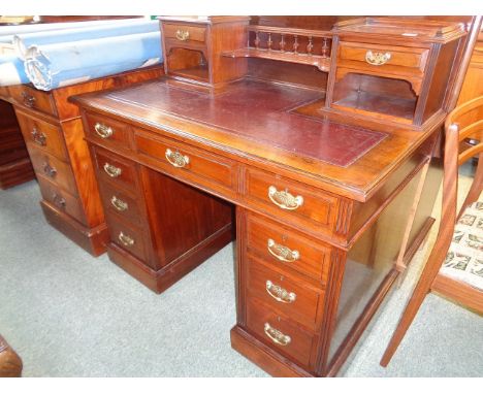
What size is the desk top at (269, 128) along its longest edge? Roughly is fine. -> That's around 108 centimetres.
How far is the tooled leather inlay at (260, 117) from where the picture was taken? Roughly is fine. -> 182 centimetres from the camera.
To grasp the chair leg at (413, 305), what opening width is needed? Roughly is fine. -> 4 centimetres, roughly.
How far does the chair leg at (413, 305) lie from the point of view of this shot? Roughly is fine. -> The chair leg at (413, 305) sits about 190 centimetres away.
